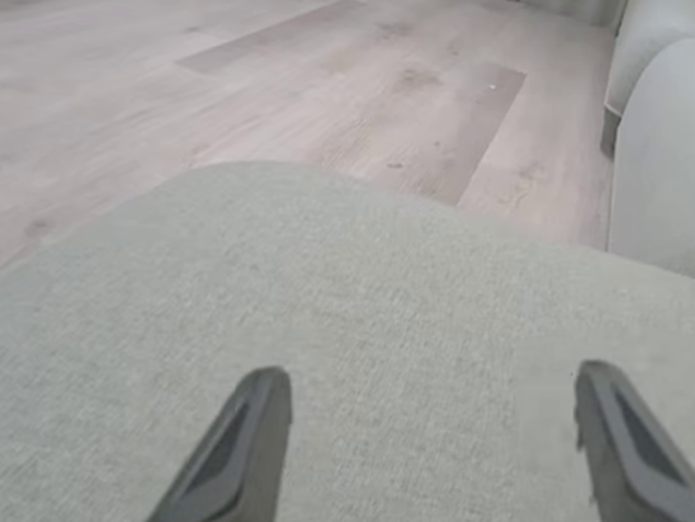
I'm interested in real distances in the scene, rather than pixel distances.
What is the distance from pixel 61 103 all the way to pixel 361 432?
131.2 centimetres

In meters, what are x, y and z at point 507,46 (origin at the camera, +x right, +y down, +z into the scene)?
(0.584, -0.778, 2.699)

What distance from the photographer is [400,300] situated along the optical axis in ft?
1.142

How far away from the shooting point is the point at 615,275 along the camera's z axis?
1.395ft

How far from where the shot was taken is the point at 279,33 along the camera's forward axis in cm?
215.7

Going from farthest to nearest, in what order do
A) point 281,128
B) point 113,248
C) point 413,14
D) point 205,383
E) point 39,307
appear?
point 413,14 → point 281,128 → point 113,248 → point 39,307 → point 205,383

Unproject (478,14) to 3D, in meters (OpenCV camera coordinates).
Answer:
(0.548, -1.018, 3.100)

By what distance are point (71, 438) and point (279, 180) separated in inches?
10.21

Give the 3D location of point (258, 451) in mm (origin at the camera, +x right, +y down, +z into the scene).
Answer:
(-11, 23, 89)

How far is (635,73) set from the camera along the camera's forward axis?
1738mm

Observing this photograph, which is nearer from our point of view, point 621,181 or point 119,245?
point 119,245

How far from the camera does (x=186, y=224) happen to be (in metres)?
0.400

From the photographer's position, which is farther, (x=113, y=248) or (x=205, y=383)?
(x=113, y=248)

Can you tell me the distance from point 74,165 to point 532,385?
3.491ft

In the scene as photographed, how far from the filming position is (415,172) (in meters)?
1.478

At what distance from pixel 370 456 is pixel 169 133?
4.033 feet

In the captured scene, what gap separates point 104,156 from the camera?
1269mm

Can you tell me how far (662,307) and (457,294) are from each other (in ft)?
0.404

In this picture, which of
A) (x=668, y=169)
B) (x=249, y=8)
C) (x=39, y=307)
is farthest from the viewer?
(x=249, y=8)

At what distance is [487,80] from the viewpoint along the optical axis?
2.187 m

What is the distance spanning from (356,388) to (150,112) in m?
1.283

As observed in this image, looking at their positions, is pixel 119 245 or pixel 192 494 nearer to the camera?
pixel 192 494

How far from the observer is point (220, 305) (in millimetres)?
327
